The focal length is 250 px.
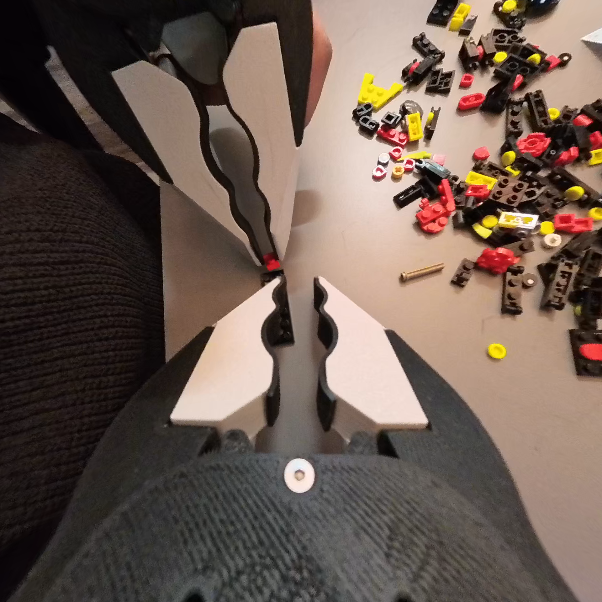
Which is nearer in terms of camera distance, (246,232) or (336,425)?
(336,425)

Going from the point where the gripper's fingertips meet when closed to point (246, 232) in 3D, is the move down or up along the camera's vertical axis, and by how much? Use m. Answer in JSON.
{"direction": "up", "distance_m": 0.024}

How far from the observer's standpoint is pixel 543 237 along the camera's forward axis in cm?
14.8

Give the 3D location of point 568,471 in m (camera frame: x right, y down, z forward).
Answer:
(0.131, 0.084, 0.124)

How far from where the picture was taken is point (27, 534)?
10.3 cm

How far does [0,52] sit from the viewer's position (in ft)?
0.71

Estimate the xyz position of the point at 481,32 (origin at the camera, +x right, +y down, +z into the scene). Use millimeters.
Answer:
(135, -201, 189)

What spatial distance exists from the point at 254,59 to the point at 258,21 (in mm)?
10

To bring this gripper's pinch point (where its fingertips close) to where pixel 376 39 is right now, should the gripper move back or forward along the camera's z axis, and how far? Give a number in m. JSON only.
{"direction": "forward", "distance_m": 0.050}

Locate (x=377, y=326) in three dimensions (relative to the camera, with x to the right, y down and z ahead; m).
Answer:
(0.029, 0.010, 0.096)

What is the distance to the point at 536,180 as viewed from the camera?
151mm

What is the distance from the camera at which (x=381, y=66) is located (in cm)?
19.6

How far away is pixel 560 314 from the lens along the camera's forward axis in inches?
5.50

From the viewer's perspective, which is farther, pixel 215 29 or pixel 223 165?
pixel 223 165

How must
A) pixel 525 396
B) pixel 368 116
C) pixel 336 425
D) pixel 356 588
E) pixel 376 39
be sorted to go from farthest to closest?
pixel 376 39, pixel 368 116, pixel 525 396, pixel 336 425, pixel 356 588

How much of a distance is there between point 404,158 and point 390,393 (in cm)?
16.7

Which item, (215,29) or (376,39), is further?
(376,39)

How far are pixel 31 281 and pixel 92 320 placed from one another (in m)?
0.03

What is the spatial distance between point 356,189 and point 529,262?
0.11m

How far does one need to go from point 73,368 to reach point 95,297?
0.116 feet

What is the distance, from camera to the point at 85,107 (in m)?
1.21

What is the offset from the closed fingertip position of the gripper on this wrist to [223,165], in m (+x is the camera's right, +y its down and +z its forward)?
(-0.061, -0.092, 0.045)

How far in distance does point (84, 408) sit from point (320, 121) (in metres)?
0.23

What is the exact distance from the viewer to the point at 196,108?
0.10 metres

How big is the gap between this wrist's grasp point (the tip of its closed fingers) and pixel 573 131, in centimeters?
18.8

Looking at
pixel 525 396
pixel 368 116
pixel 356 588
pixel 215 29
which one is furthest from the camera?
pixel 368 116

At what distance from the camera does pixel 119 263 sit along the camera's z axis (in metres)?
0.15
